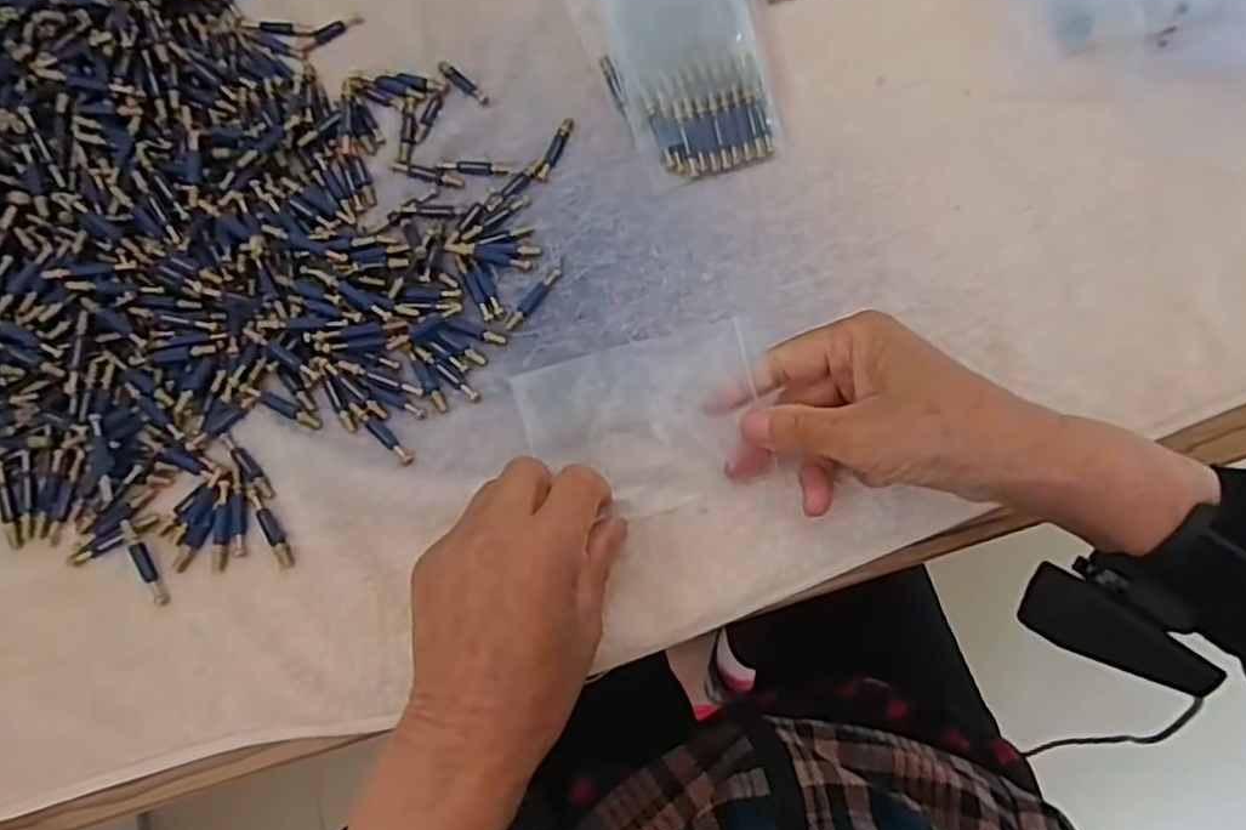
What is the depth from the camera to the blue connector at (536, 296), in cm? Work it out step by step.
Edge pixels: (561, 267), (506, 331)
True span across the view ~ 4.2 cm
Span in pixels = sqrt((561 - 506)**2 + (331 - 267)**2) = 84 px
Focal length ~ 780 px
Distance = focal length * true span / span in pixels = 780 * 4.2 / 84 = 39.0 cm
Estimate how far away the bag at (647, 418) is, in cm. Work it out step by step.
Edge pixels: (526, 442), (752, 385)
True span across the view ~ 10.8 cm
Span in pixels = sqrt((752 - 526)**2 + (442 - 385)**2) = 233 px
Distance = focal length * true span / span in pixels = 780 * 10.8 / 233 = 36.2 cm
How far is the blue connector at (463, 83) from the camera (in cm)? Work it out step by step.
Edge pixels: (437, 64), (488, 104)
True span across the view ~ 3.5 cm
Span in pixels = sqrt((488 - 437)**2 + (104 - 64)**2) = 65 px
Distance = focal length * true span / span in pixels = 780 * 3.5 / 65 = 42.0 cm
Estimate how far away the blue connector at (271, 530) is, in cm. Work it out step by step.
Edge pixels: (253, 493), (292, 566)
True span across the view ~ 3.7 cm
Span in pixels = sqrt((292 - 253)**2 + (566 - 493)**2) = 83 px
Distance = focal length * true span / span in pixels = 780 * 3.7 / 83 = 34.8 cm
